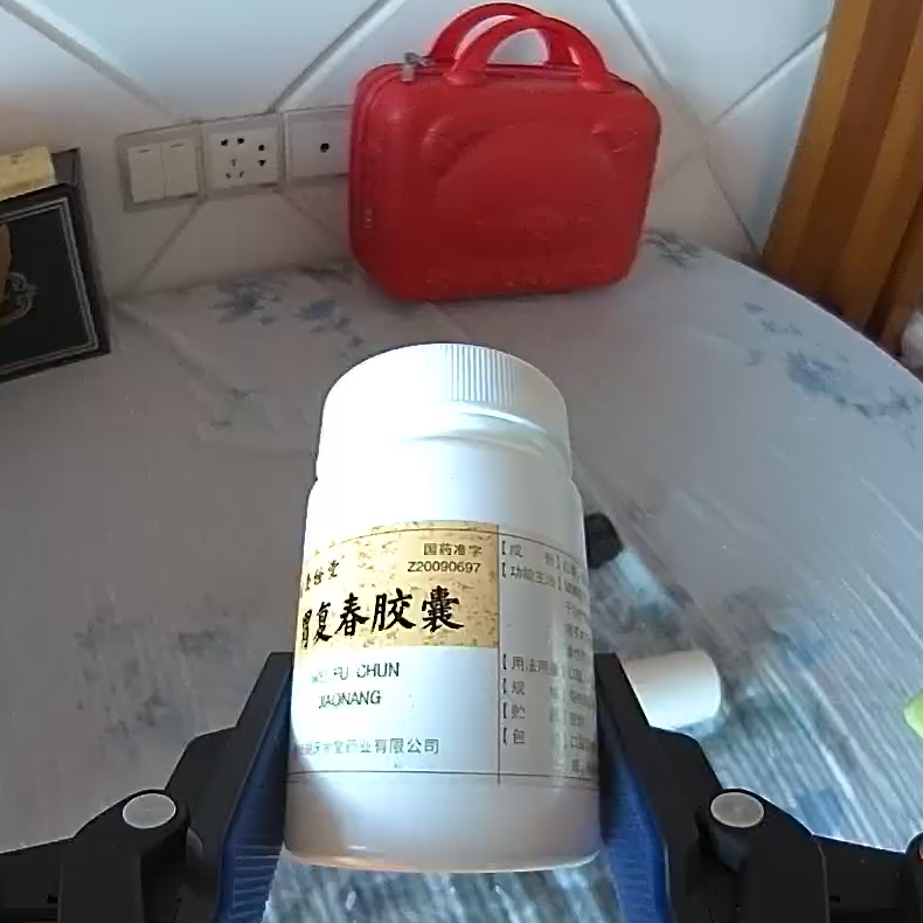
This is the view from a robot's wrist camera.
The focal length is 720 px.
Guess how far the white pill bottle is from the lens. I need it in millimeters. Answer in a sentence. The white pill bottle lies at roughly 86 mm from the camera.
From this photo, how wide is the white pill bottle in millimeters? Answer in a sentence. For the white pill bottle, the width is 41 mm.
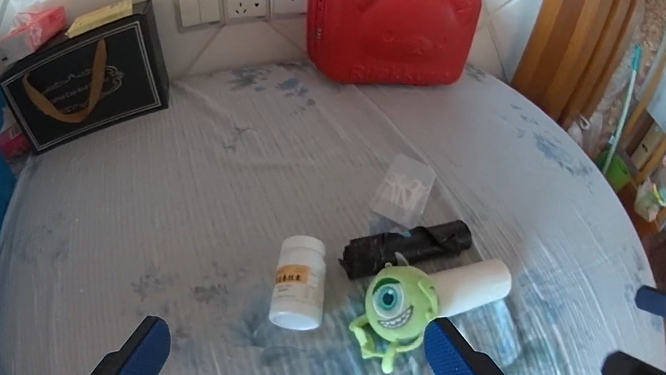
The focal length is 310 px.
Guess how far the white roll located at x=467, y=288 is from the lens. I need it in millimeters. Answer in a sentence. The white roll located at x=467, y=288 lies at roughly 262 mm from the camera.
